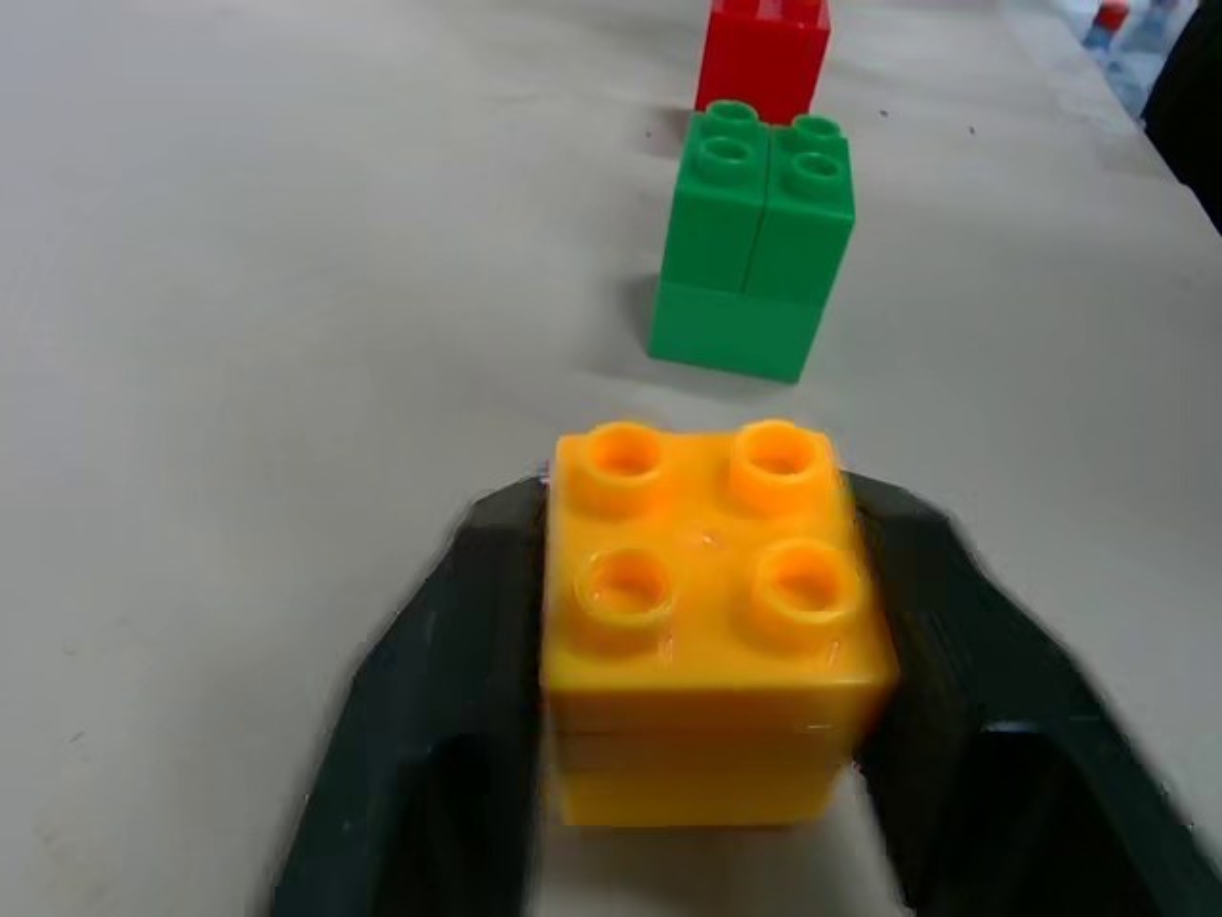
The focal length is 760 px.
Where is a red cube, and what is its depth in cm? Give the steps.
Pixel: (766, 46)
Edge pixels: (704, 46), (819, 65)
Size in the image = sqrt((819 - 704)^2 + (65 - 46)^2) = 117 px
True size: about 3.0 cm
Depth = focal length * true size / size in the image = 760 * 3.0 / 117 = 19.5 cm
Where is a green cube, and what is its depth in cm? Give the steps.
Pixel: (722, 170)
Edge pixels: (676, 188), (763, 202)
Size in the image = sqrt((763 - 676)^2 + (202 - 188)^2) = 88 px
True size: about 1.5 cm
Depth = focal length * true size / size in the image = 760 * 1.5 / 88 = 13.0 cm
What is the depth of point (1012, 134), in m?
0.25
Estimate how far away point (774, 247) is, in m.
0.13
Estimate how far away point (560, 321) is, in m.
0.16
